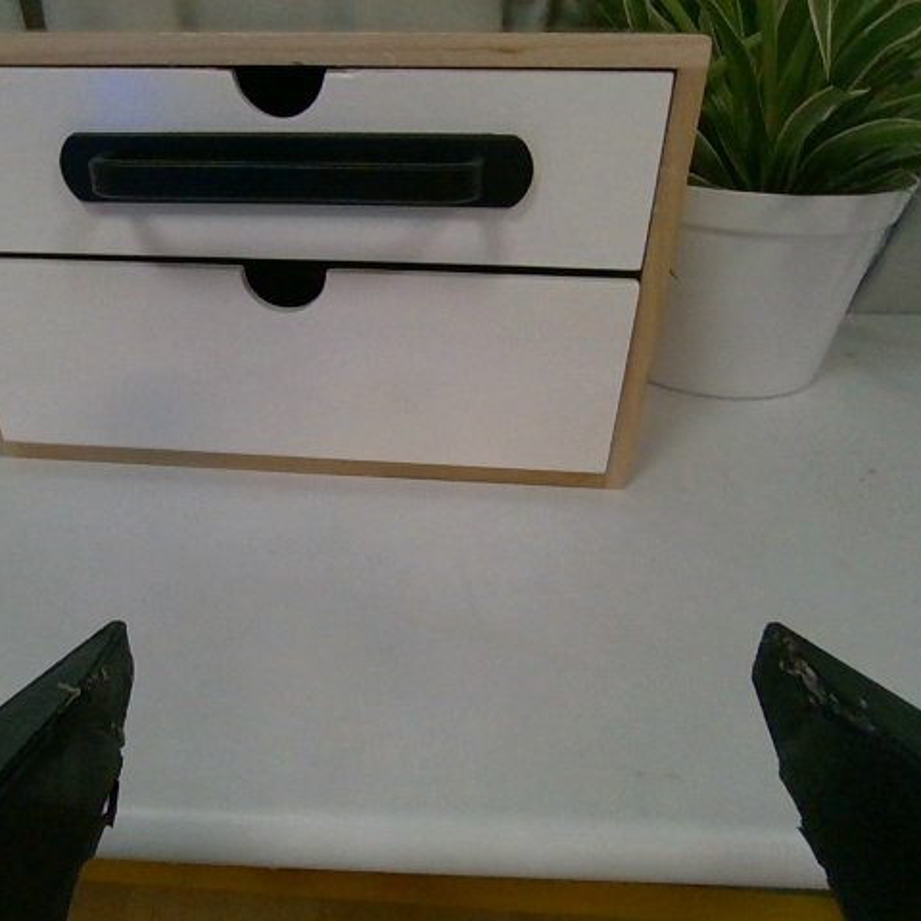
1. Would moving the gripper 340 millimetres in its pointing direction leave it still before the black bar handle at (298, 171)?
No
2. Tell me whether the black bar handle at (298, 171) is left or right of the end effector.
Left
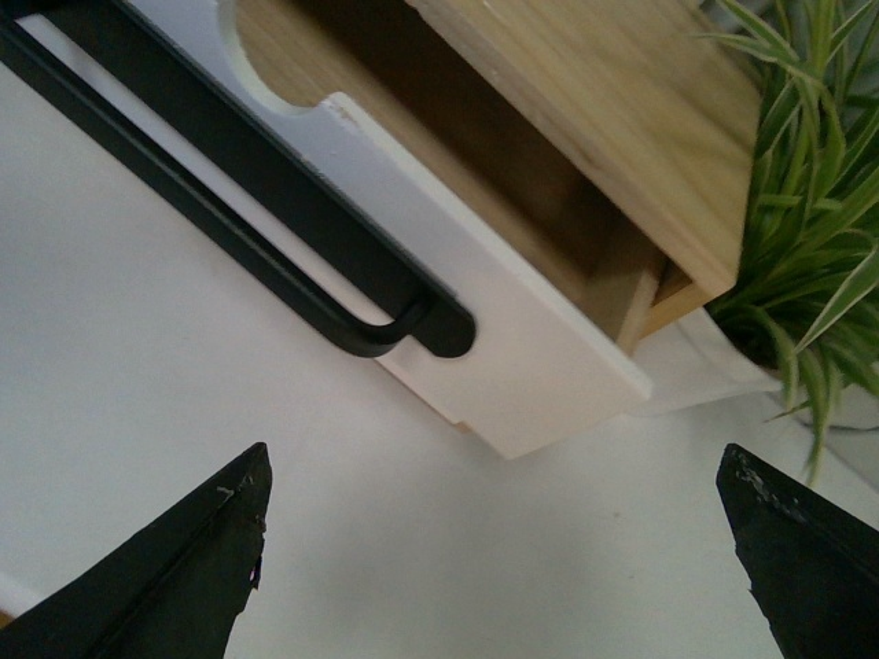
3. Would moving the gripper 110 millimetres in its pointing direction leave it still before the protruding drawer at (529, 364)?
No
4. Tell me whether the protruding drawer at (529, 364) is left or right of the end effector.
Right
